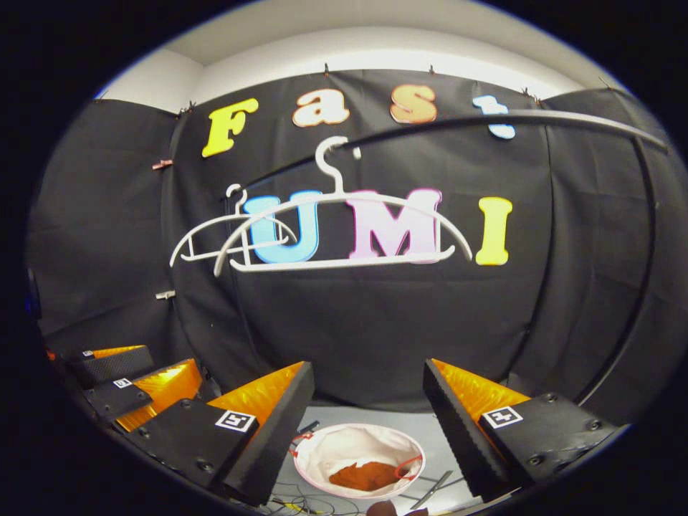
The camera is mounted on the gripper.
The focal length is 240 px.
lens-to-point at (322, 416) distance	112.0 cm
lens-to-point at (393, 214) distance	79.4 cm
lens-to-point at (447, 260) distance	80.9 cm
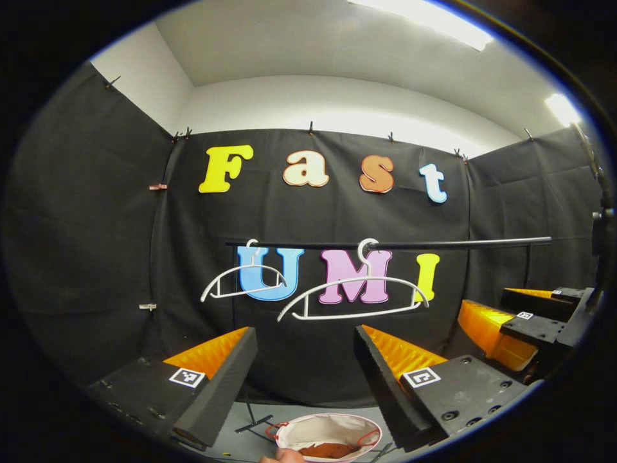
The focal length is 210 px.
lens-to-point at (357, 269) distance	96.7 cm
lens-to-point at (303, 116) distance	116.9 cm
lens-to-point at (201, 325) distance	89.2 cm
